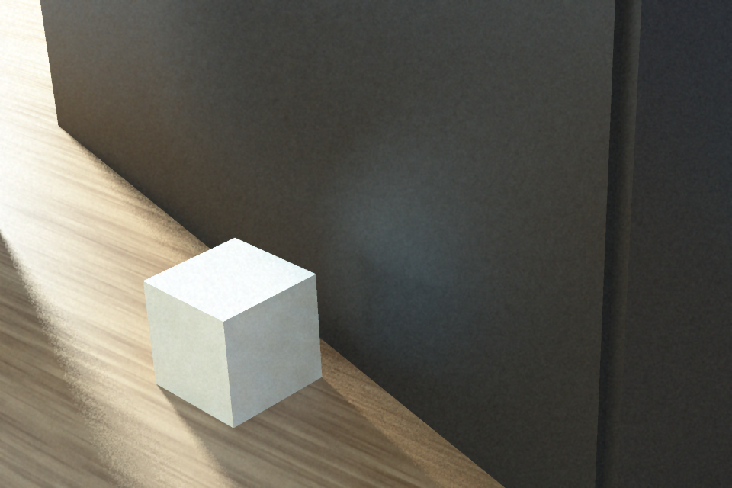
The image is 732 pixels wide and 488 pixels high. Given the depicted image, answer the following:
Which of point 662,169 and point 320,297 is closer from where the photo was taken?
point 662,169

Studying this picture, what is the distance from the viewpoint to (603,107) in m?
0.434

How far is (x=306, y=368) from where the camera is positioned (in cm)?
60.9

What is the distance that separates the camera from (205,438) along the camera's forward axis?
58.1 cm

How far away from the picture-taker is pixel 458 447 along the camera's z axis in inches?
22.35

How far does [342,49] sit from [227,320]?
11.2cm

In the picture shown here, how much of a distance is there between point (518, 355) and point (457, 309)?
1.42 inches

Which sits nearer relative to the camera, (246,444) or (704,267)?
(704,267)

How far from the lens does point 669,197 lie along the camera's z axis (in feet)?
1.475

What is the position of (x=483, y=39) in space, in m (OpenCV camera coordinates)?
(0.038, -0.066, 0.476)

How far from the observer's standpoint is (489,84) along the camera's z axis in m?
0.481

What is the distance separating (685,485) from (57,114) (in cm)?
48.7

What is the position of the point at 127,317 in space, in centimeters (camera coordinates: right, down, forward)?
(-10.8, 3.3, 66.8)

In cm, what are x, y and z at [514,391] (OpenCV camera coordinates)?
(5.2, 5.2, 52.1)

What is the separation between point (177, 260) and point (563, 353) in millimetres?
277

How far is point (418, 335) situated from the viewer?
1.867 feet

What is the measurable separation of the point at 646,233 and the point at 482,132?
0.235 feet

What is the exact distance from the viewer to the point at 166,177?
0.747 meters

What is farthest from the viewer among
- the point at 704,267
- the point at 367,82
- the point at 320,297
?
the point at 320,297

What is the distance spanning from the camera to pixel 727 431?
1.682 feet

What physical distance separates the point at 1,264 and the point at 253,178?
0.147m

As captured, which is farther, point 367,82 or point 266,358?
point 266,358

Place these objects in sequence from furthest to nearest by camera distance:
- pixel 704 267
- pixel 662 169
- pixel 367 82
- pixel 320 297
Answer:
pixel 320 297 > pixel 367 82 > pixel 704 267 > pixel 662 169
